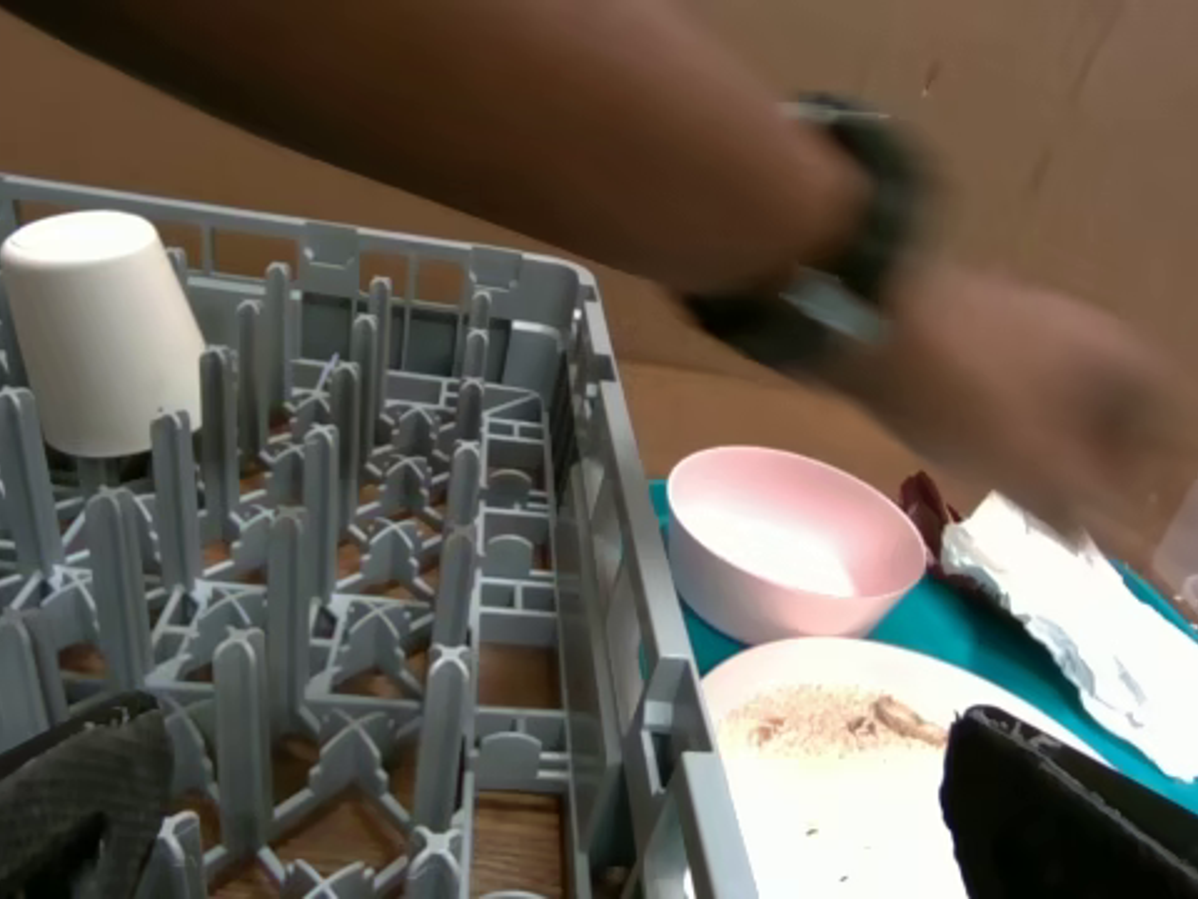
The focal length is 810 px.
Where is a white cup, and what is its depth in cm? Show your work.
Position in the image: (106, 328)
Opposite edges: (76, 213), (140, 451)
Size in pixels = sqrt((140 - 76)^2 + (451 - 213)^2) = 246 px
Real size: about 10.2 cm
Distance = focal length * real size / size in pixels = 810 * 10.2 / 246 = 33.6 cm
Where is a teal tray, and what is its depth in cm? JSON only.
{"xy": [934, 625], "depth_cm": 39.5}
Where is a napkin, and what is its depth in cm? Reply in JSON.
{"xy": [1154, 682], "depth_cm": 35.3}
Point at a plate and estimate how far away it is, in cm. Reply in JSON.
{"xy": [844, 832], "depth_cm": 27.6}
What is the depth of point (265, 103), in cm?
19.5
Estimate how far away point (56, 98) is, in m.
0.54
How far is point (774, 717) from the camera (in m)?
0.31
